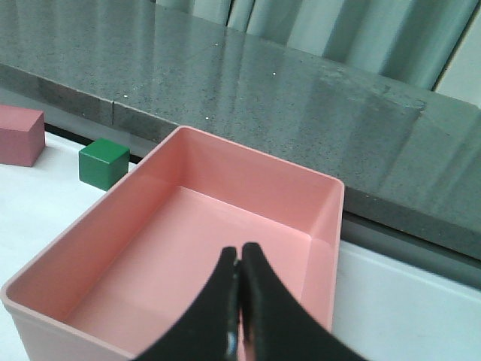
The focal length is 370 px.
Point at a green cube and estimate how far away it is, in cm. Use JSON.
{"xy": [104, 158], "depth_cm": 50.6}
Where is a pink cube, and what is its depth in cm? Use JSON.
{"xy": [22, 128], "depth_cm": 50.3}
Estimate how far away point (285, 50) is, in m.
1.03
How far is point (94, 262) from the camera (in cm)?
38.0
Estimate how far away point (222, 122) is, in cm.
57.2
